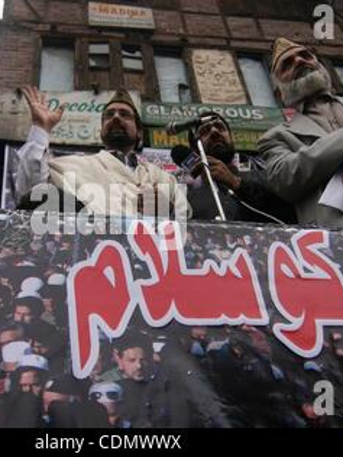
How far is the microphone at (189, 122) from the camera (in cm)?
262.1
